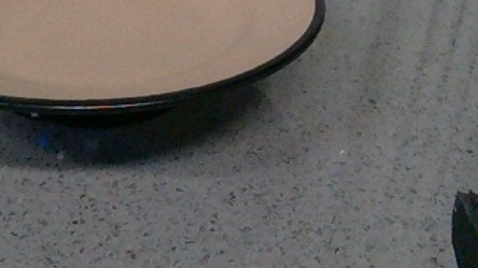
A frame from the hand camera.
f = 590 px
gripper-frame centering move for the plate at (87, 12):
Left by 45 millimeters, then down by 62 millimeters
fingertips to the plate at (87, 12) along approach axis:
223 millimeters
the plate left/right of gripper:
Left
